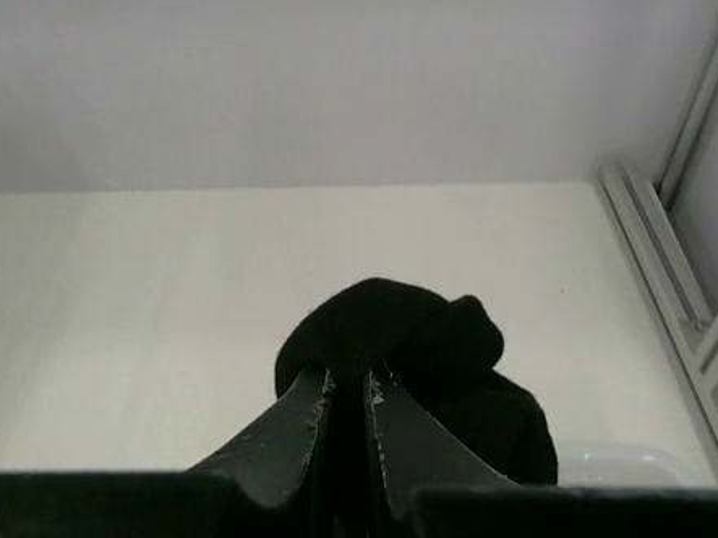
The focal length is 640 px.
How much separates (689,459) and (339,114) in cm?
50.7

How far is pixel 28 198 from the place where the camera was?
32.70 inches

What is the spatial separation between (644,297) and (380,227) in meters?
0.306

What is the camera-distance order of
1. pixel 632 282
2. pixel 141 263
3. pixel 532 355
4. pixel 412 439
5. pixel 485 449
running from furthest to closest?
pixel 141 263
pixel 632 282
pixel 532 355
pixel 485 449
pixel 412 439

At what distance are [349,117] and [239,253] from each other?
20.6cm

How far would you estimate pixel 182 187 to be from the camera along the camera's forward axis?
0.832 metres

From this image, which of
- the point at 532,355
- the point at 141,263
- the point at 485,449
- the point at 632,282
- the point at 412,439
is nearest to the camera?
the point at 412,439

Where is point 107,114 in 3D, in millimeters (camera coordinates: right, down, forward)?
(-298, -184, 750)

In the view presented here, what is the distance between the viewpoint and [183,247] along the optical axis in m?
0.758

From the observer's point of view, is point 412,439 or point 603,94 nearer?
point 412,439

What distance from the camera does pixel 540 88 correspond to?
2.343 feet

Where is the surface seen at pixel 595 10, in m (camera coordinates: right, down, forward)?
(0.244, -0.267, 0.644)

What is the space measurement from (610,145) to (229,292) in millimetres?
488

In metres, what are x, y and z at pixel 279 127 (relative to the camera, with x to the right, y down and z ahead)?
(-0.095, -0.170, 0.760)

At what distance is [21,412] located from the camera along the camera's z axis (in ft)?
2.019

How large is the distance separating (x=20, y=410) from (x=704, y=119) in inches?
31.21

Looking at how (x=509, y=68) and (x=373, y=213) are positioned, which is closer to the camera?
(x=509, y=68)

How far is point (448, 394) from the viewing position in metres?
0.145

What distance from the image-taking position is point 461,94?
72.1 centimetres

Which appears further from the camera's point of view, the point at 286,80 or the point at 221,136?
the point at 221,136

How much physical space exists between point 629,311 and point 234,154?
0.495m

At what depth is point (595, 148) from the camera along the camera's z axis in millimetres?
773

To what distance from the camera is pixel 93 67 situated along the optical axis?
705mm
